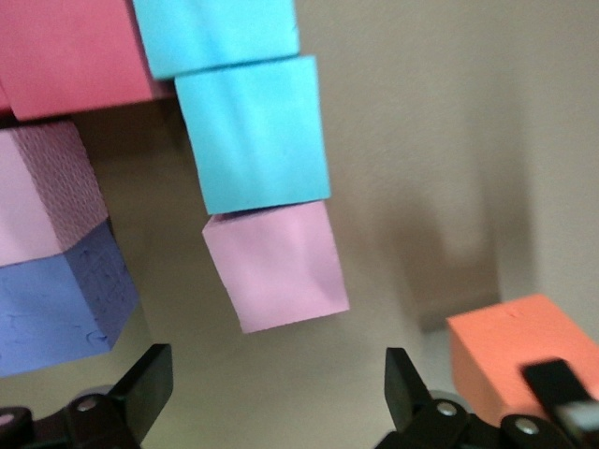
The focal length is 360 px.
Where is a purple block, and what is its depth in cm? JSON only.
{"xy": [57, 299], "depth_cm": 18.3}
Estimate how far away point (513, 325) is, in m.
0.193
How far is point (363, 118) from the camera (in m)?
0.210
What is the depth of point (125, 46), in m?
0.141
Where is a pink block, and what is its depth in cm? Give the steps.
Pixel: (276, 267)
Edge pixels: (220, 277), (336, 250)
Size in pixels = √((336 − 220)² + (277 − 250)²) = 119 px
Physical size ≈ 5.9 cm
Distance = focal length × physical size ÷ size in pixels = 360 × 5.9 ÷ 119 = 17.8 cm
